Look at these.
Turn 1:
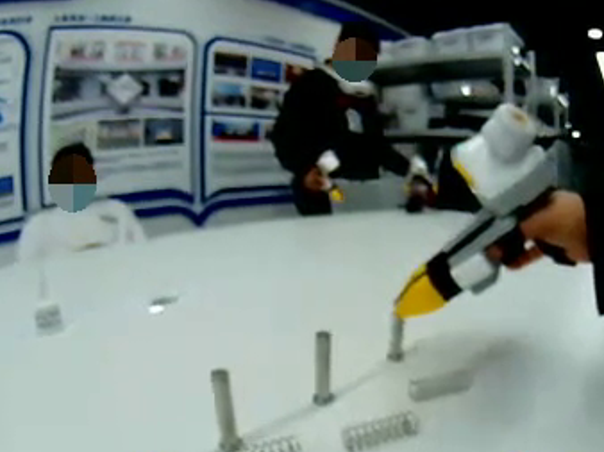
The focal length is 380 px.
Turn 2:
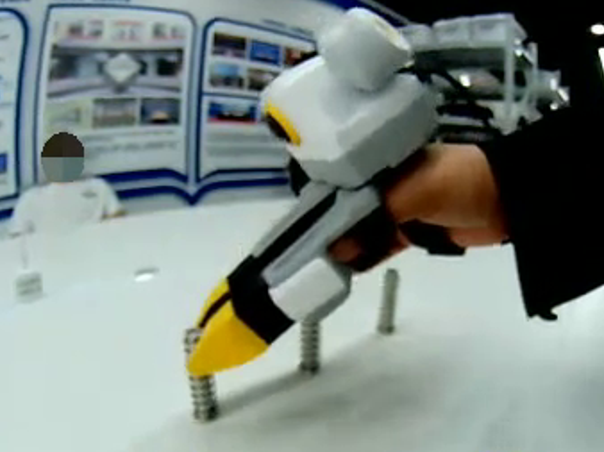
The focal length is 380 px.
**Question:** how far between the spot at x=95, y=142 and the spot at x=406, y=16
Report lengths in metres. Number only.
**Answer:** 3.24

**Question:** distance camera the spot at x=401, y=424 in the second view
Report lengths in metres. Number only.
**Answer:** 0.20

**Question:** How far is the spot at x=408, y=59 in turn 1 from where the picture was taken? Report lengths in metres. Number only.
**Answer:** 2.50

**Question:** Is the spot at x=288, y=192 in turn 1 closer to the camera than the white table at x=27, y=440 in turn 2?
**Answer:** no

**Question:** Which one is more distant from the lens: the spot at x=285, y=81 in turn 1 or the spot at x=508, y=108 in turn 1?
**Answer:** spot at x=285, y=81 in turn 1

